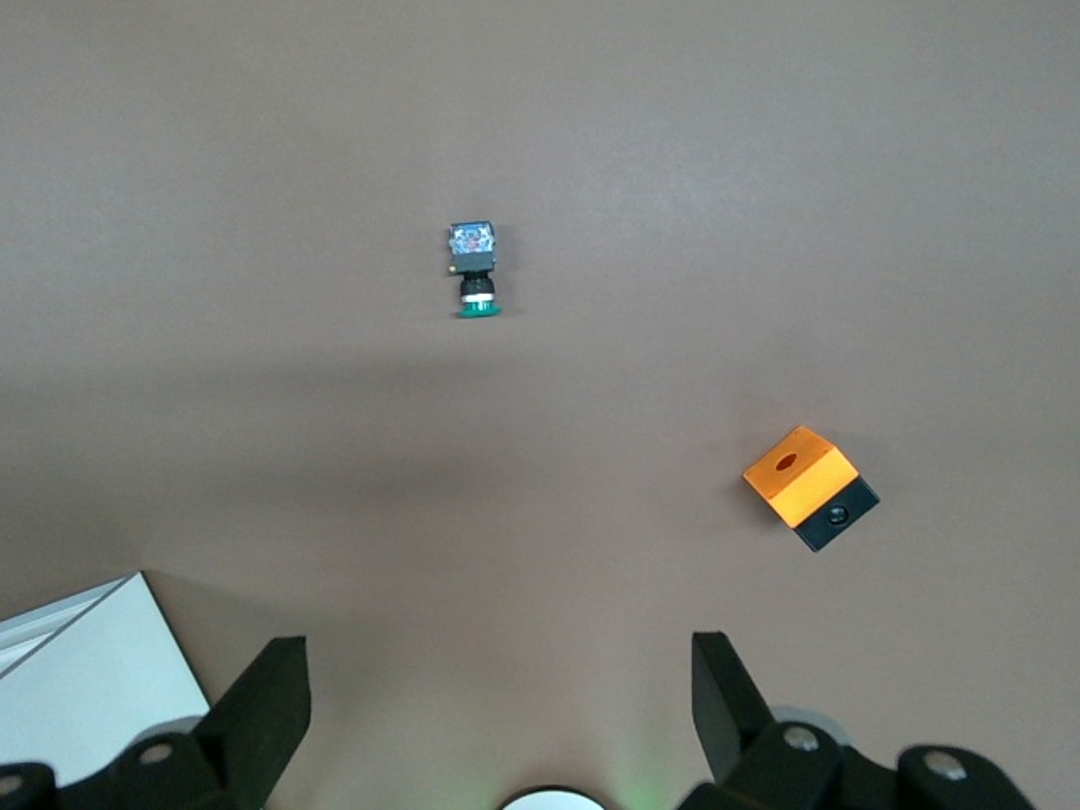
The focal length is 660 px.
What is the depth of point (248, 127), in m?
0.54
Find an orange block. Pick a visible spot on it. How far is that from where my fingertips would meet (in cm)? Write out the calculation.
Where the fingertips would meet: at (501, 645), depth ≈ 16.4 cm
Orange block: at (804, 471), depth ≈ 54.0 cm
Forward = object depth − fingertip depth = 54.0 − 16.4 = 37.6 cm
Right of the fingertips ≈ 22.6 cm
Down from the fingertips ≈ -0.7 cm
Distance = √(forward² + right² + down²) = √(37.6² + 22.6² + (-0.7)²) = 43.9 cm
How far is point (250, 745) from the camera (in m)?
0.12
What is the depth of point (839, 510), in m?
0.54
